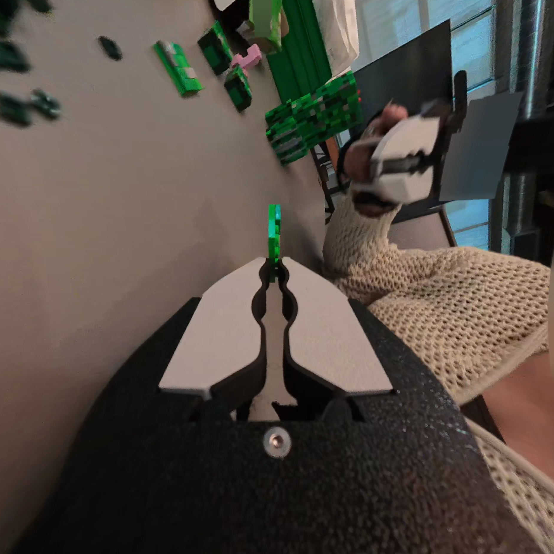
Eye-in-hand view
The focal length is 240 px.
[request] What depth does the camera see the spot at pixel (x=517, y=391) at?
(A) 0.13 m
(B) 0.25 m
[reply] B
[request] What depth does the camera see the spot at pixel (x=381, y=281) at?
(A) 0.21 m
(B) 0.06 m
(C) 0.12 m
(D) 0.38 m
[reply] D
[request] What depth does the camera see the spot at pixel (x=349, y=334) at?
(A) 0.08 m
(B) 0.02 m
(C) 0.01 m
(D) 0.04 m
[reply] A
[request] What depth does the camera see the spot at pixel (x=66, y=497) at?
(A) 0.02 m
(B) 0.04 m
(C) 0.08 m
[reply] B
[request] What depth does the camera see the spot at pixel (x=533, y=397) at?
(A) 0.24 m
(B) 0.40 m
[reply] A
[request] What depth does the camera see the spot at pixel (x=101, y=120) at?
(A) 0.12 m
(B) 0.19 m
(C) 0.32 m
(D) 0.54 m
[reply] A
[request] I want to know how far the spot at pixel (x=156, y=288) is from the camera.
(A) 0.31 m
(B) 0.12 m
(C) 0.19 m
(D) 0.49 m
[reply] B
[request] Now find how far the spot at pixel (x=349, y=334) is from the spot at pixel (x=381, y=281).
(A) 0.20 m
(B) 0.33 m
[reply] B
